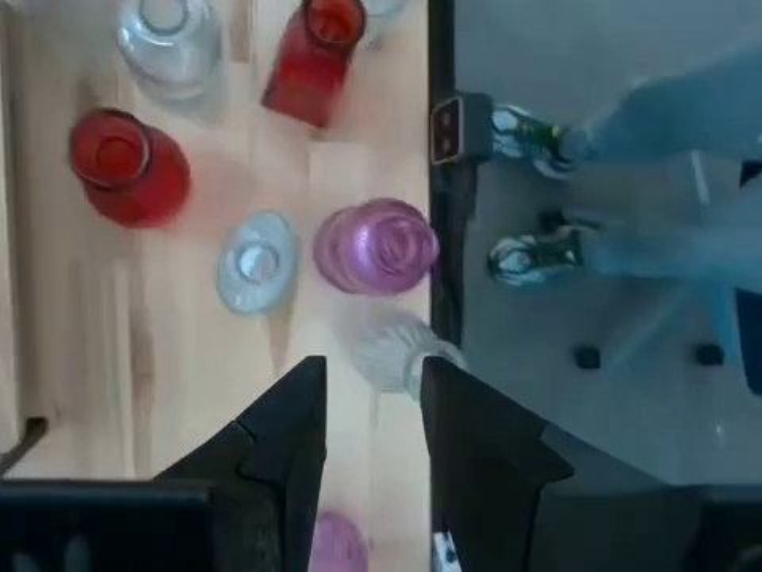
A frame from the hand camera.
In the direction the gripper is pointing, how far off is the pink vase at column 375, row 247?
Approx. 19.4cm
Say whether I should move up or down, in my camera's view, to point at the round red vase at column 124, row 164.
Up
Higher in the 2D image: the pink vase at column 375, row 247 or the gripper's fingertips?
The pink vase at column 375, row 247
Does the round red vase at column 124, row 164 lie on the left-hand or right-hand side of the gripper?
Left
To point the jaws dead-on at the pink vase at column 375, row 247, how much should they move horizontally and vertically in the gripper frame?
Right: 1.3cm, then down: 2.3cm
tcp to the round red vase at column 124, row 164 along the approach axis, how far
Approx. 18.1cm
